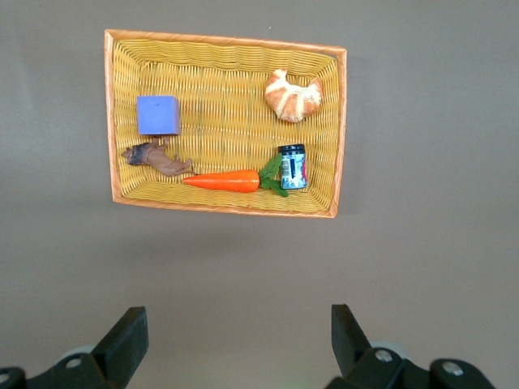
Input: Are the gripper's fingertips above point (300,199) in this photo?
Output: No.
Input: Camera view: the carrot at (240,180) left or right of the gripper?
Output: left
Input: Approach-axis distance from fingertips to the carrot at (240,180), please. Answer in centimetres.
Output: 41.1
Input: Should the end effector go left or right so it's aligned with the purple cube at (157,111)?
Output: left
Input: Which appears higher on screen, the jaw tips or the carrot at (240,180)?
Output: The carrot at (240,180).
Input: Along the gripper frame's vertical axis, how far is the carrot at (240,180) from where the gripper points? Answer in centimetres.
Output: 4.1 up
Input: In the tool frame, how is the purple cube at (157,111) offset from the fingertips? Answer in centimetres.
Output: 15.8 to the left / 15.8 up / 37.8 forward
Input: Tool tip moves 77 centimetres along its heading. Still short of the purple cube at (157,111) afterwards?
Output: No.
